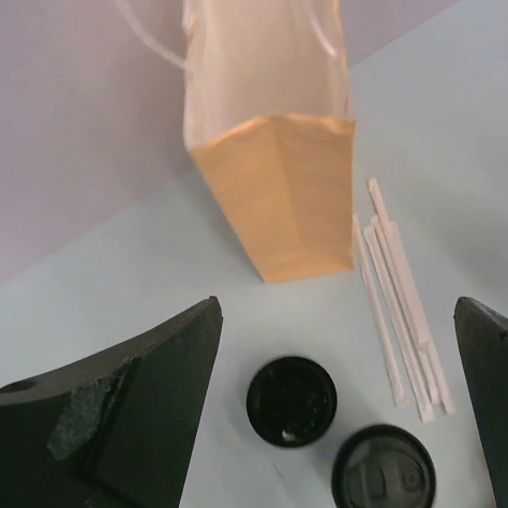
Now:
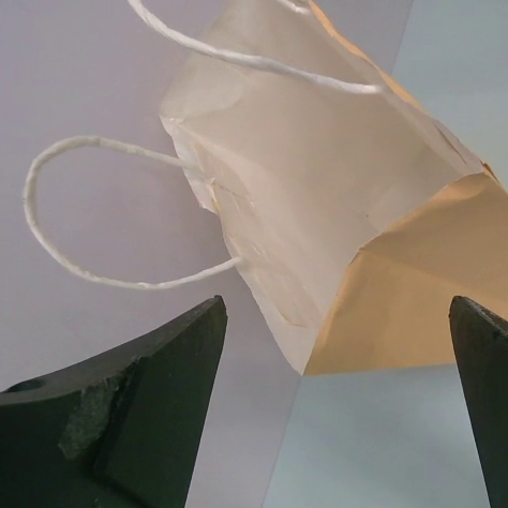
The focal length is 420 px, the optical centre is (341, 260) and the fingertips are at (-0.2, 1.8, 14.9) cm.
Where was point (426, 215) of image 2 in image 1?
[311, 125]
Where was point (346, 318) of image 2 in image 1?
[234, 143]
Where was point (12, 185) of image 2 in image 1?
out of view
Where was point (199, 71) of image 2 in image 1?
out of view
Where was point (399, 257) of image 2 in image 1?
[279, 139]
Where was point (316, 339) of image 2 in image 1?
[209, 141]
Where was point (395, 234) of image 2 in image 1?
[290, 122]
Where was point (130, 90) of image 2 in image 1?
out of view
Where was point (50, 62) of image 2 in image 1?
out of view
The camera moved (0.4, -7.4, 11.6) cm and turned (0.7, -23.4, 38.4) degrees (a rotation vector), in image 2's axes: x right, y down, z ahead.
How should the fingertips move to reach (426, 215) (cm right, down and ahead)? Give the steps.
In image 1: (311, 125)
Lens distortion: small
Corrected for the turn = (311, 125) rotated by (-0.7, 23.4, -38.4) degrees = (395, 121)
Parallax in y = 121 - 215 = -94 px
Pixels from centre = 121 - 260 = -139 px
Depth = (focal length · move down - pixels from centre · move ahead) / parallax = (420 · (-7.4) - (-139) · 11.6) / (-94) = (-3108 - (-1612.4)) / (-94) = -1495.6 / (-94) = 15.9 cm
Right of the camera = (x - centre x) · depth / focal length = (426 - 341) · 15.9 / 420 = 3.2 cm
Down from the camera = (y - centre y) · depth / focal length = (215 - 260) · 15.9 / 420 = -1.7 cm
Offset = (right, down, depth) - fingertips = (3.2, -1.7, 15.9) - (-0.2, 1.8, 14.9) = (3.4, -3.5, 1.0) cm
Would closing now pinch that exact spot? no
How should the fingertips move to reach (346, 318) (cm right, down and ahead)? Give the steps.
In image 1: (234, 143)
Lens distortion: small
Corrected for the turn = (234, 143) rotated by (-0.7, 23.4, -38.4) degrees = (351, 187)
Parallax in y = 187 - 318 = -131 px
Pixels from centre = 187 - 260 = -73 px
Depth = (focal length · move down - pixels from centre · move ahead) / parallax = (420 · (-7.4) - (-73) · 11.6) / (-131) = (-3108 - (-846.8)) / (-131) = -2261.2 / (-131) = 17.3 cm
Right of the camera = (x - centre x) · depth / focal length = (346 - 341) · 17.3 / 420 = 0.2 cm
Down from the camera = (y - centre y) · depth / focal length = (318 - 260) · 17.3 / 420 = 2.4 cm
Offset = (right, down, depth) - fingertips = (0.2, 2.4, 17.3) - (-0.2, 1.8, 14.9) = (0.4, 0.6, 2.4) cm
Would closing now pinch that exact spot? no
